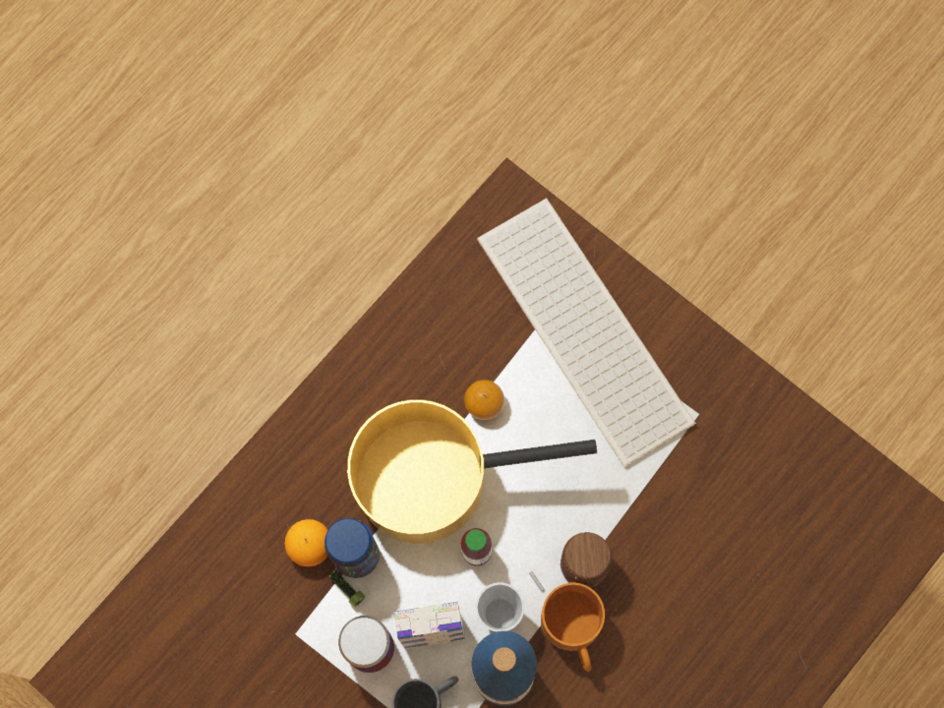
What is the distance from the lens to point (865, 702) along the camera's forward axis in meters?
3.21

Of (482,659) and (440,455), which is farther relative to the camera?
(440,455)

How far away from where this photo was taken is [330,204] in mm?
3517

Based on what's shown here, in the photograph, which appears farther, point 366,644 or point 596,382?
point 596,382

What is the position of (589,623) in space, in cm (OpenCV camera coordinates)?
(17.6, 40.4, 237.2)

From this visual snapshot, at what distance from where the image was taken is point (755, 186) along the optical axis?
11.514 ft

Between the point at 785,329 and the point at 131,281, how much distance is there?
1428 millimetres

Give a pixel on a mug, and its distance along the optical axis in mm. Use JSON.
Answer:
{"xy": [421, 693], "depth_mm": 2349}

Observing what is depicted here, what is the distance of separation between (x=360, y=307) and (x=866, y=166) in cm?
116.4

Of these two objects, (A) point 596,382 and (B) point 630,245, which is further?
(B) point 630,245

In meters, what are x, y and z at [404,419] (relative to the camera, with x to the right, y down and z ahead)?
(-0.104, 0.101, 2.440)

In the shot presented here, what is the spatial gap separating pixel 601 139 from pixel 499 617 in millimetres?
1481

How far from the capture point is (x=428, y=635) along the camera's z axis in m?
2.23

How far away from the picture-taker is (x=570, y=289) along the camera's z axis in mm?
2498

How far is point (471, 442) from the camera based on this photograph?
2.41 meters

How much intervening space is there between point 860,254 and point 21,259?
1.84 m

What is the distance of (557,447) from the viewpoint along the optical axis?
2311mm

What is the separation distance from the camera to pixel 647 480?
2432 millimetres
